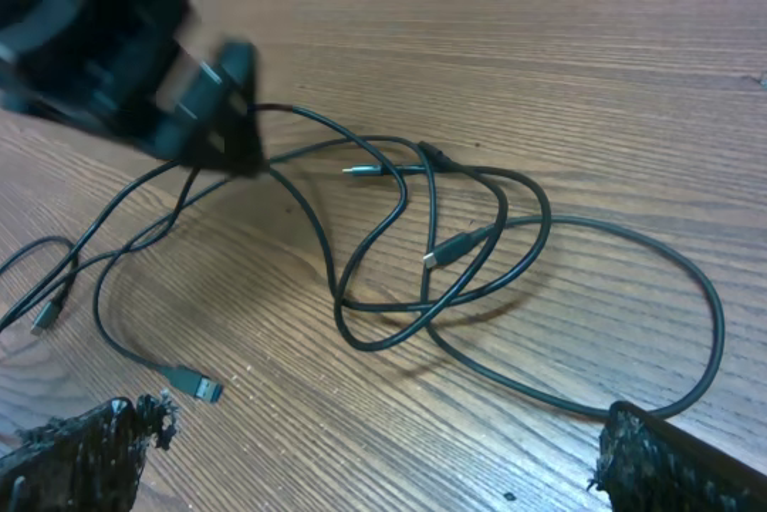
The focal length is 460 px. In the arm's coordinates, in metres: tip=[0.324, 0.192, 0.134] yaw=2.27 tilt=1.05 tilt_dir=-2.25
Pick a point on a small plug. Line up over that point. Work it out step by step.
Small plug: pixel (186, 379)
Where the gripper would land: (480, 498)
Offset right in the picture ≈ -0.183 m
Offset up in the picture ≈ 0.074 m
Picture right, in the arm's axes = (cos(yaw), sin(yaw)) = (cos(2.27), sin(2.27)) = (-0.644, 0.765)
Picture up, in the arm's axes = (-sin(yaw), cos(yaw)) = (-0.765, -0.644)
Move = offset right · picture right + offset up · picture up = -0.183 · (-0.644, 0.765) + 0.074 · (-0.765, -0.644) = (0.061, -0.188) m
Goal = tip + move = (0.324, 0.192) + (0.061, -0.188) = (0.385, 0.004) m
Length of the move = √(0.061² + (-0.188)²) = 0.198 m
Lined up to begin with (within 0.02 m)? 0.198 ≥ 0.02, so no
